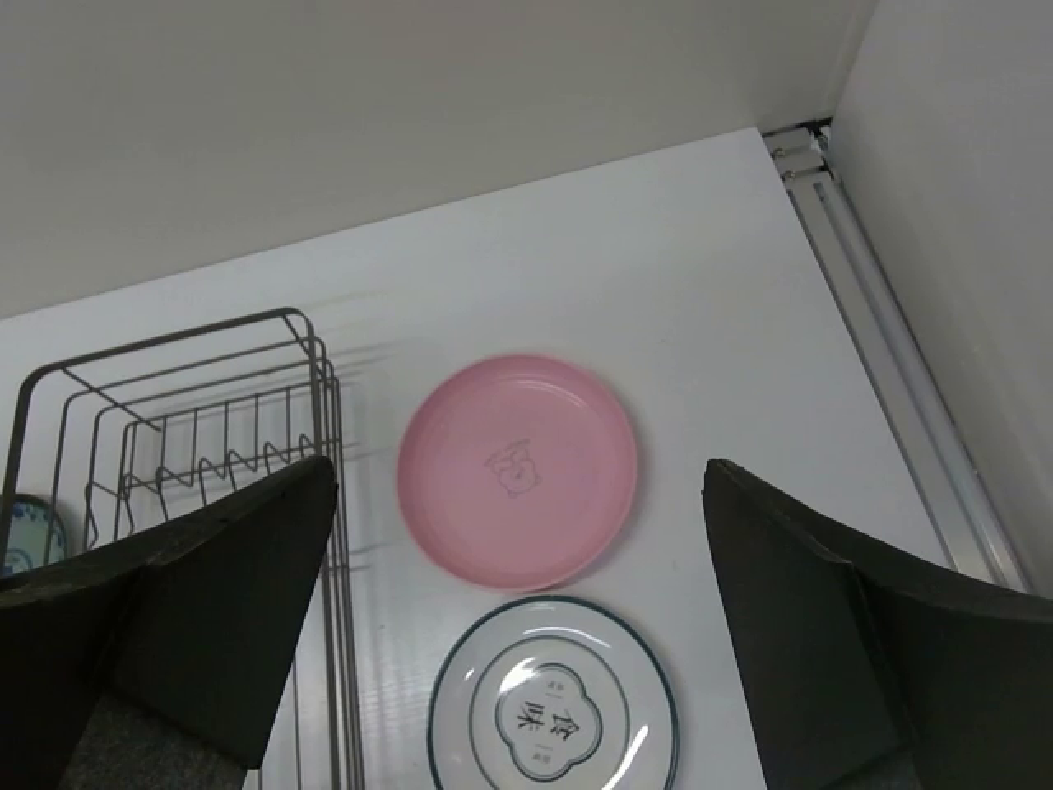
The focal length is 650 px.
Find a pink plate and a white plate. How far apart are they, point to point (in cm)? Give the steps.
Pink plate: at (517, 456), depth ≈ 55.0 cm
White plate: at (550, 698), depth ≈ 47.5 cm
Difference in the image plane ≈ 17.3 cm
Depth difference = 55.0 − 47.5 = 7.5 cm
Total distance = √(difference in the image plane² + depth difference²) = √(17.3² + 7.5²) = 18.9 cm
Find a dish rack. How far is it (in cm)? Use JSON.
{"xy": [134, 435], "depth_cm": 61.7}
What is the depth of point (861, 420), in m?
0.524
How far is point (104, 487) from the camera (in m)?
0.597
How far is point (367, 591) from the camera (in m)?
0.527
